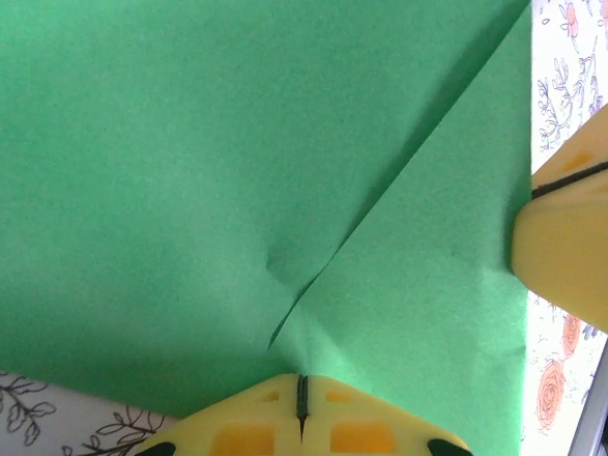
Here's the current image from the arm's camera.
From the end effector fingertips to the green sheet at (177, 165) it is 5.8 cm.
